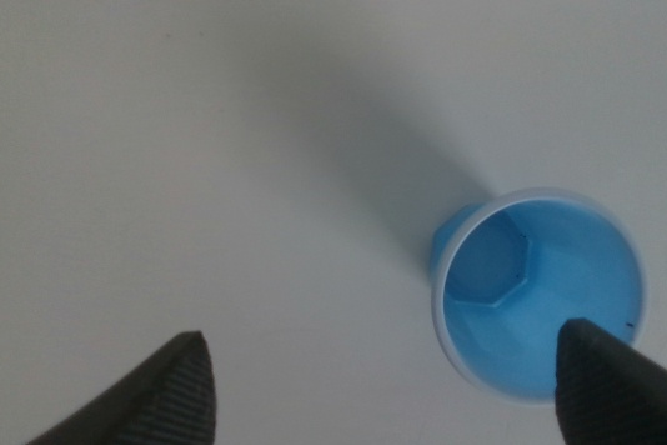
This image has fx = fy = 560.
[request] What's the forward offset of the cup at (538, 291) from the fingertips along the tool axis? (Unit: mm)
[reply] The cup at (538, 291) is 111 millimetres ahead.
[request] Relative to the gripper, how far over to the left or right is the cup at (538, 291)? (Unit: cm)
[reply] Best guess: 6.7 centimetres right.
